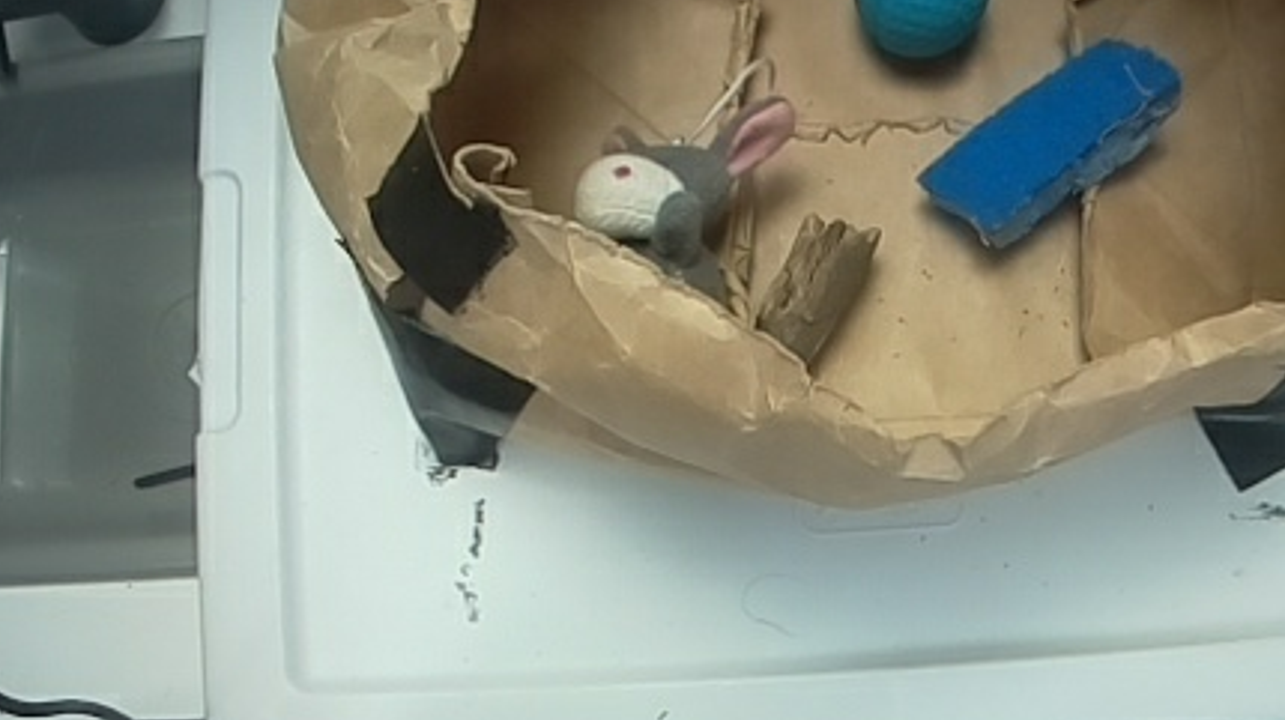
At its longest, the blue sponge measures roughly seven centimetres.
From the camera's viewpoint, the closer of the sink and the blue sponge is the blue sponge.
In reality, the blue sponge is three centimetres wide.
